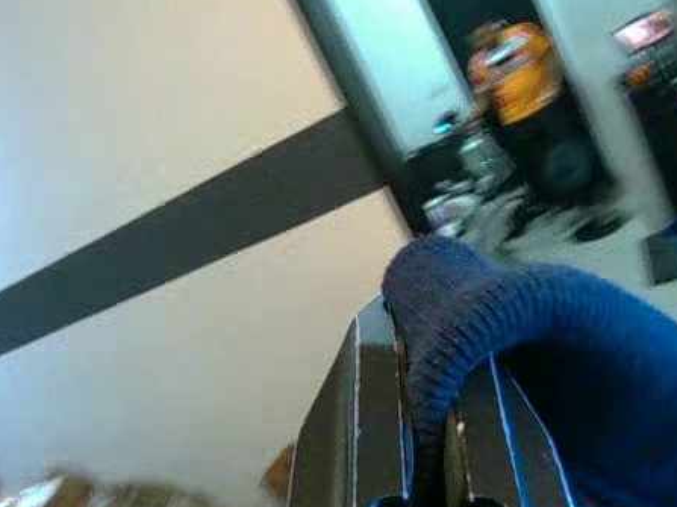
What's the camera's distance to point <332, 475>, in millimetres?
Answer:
65 mm.
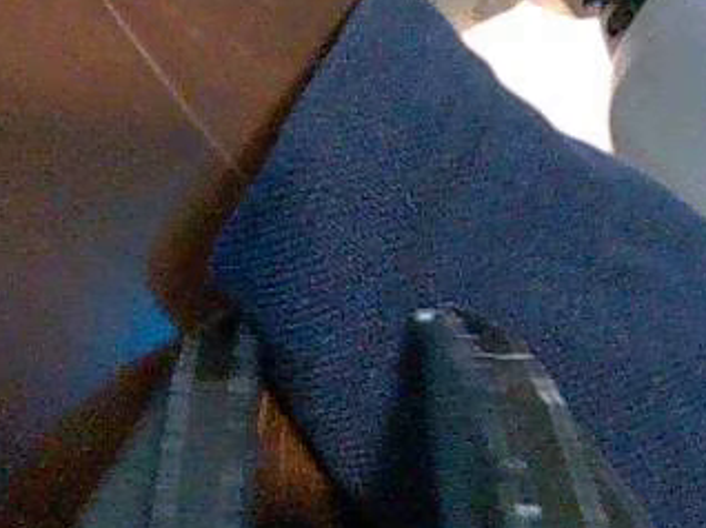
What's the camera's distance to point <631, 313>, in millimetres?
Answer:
123 mm.
